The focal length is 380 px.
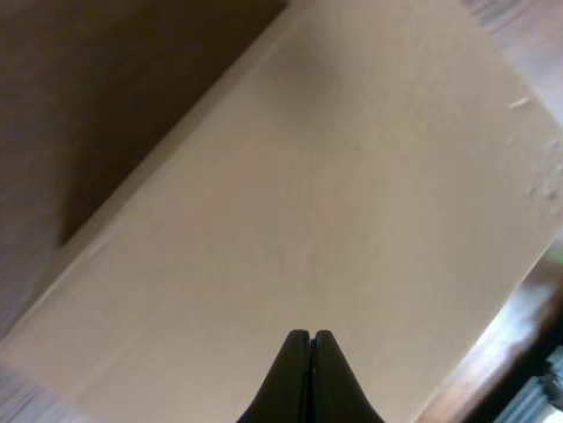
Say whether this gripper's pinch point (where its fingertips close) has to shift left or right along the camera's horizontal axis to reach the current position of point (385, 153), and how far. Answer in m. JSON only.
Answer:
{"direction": "right", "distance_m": 0.033}

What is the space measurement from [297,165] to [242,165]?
0.066 ft

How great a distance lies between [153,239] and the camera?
130mm

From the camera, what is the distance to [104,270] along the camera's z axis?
0.127 metres

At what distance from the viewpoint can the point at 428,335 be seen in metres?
0.148

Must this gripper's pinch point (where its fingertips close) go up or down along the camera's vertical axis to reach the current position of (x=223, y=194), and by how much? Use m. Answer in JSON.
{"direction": "up", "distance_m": 0.040}

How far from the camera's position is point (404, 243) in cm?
14.7

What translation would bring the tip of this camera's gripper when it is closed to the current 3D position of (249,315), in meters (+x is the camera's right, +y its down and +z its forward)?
(-0.020, 0.004, 0.047)

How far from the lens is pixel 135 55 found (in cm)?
20.6

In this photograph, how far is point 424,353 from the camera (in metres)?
0.148

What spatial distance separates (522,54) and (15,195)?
14.18 inches

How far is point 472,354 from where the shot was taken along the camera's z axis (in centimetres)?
35.2

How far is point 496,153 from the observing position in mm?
154

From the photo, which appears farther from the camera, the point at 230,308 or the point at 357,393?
the point at 230,308

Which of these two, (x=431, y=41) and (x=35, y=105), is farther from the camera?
(x=35, y=105)

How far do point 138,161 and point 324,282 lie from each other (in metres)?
0.132

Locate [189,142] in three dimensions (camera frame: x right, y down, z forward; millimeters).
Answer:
(-30, -22, 128)

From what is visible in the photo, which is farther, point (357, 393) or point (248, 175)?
point (248, 175)

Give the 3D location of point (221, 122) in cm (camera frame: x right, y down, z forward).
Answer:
(-2.0, -3.0, 13.0)

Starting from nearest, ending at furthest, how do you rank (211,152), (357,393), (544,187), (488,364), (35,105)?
(357,393) → (211,152) → (544,187) → (35,105) → (488,364)

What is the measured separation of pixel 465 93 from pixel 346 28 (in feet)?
0.189

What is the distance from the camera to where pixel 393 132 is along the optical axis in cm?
14.7

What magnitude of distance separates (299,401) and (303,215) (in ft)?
0.280

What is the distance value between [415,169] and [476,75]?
4.9 centimetres

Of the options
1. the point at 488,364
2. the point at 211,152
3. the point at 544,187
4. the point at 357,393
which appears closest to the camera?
the point at 357,393

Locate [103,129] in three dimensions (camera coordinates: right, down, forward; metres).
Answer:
(-0.093, -0.043, 0.209)

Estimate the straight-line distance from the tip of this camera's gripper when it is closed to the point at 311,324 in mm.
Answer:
49
